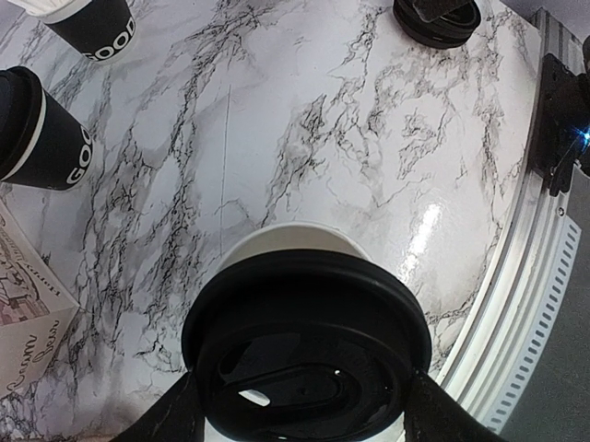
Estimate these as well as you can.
(1) Has the spot at pixel (342, 380) got more than 200 mm of space between it and the camera? (yes/no)
Solution: no
(2) Depth reading at the spot at pixel (100, 20), in millimetres? Roughly is fine.
Solution: About 195 mm from the camera.
(3) I need the actual distance from the spot at pixel (131, 218) to the spot at pixel (100, 20), not the on-screen one. (in millimetres) Roughly is fine.
Solution: About 186 mm apart.
(4) Say the depth of the spot at pixel (368, 210). (in millimetres) Roughly is fine.
Solution: It's roughly 256 mm from the lens.
